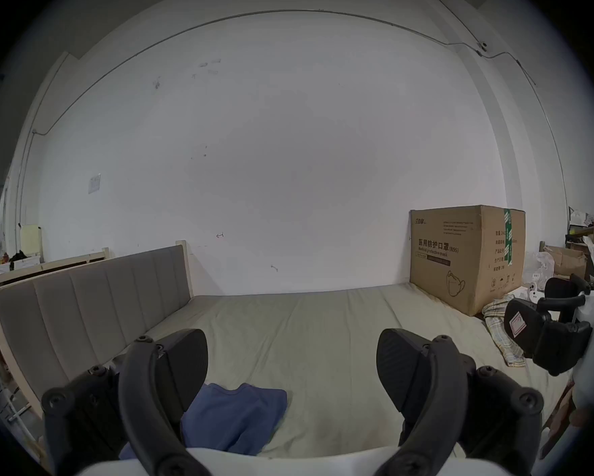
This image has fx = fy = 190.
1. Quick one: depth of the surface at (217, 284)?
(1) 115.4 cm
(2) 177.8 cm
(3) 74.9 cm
(1)
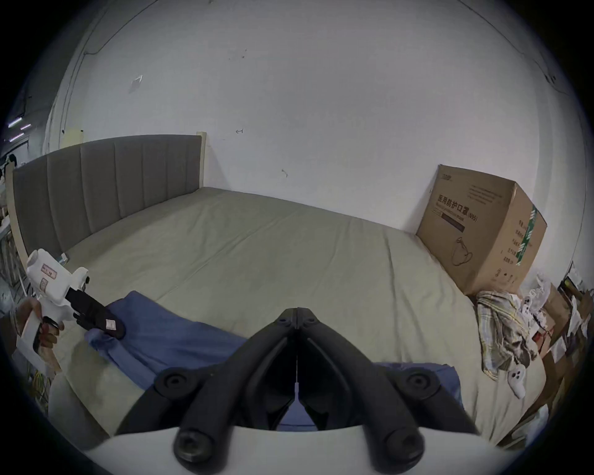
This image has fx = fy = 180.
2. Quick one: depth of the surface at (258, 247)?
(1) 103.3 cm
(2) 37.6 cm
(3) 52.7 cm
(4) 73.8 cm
(3)
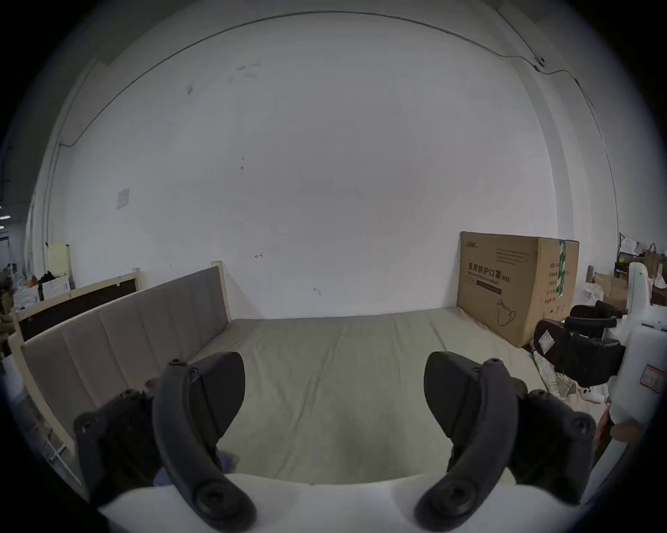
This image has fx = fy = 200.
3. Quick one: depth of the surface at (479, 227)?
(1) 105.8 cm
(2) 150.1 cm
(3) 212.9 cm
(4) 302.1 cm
(1)
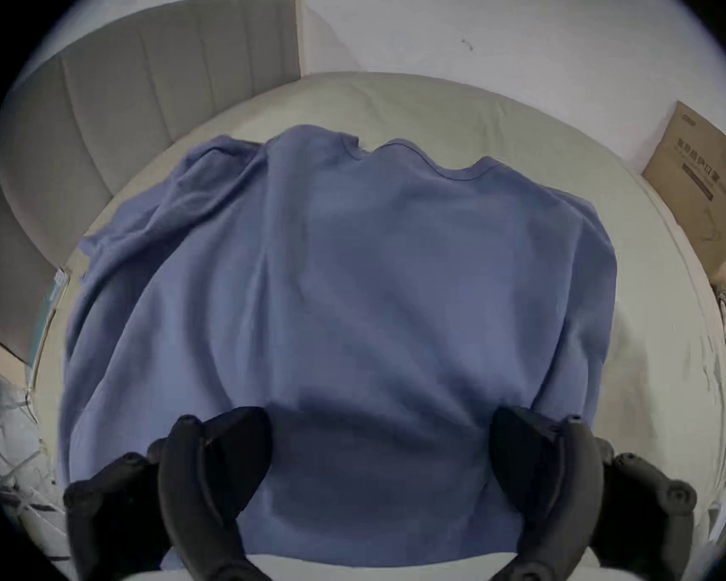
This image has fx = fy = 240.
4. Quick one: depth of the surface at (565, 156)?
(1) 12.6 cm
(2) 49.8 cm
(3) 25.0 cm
(3)
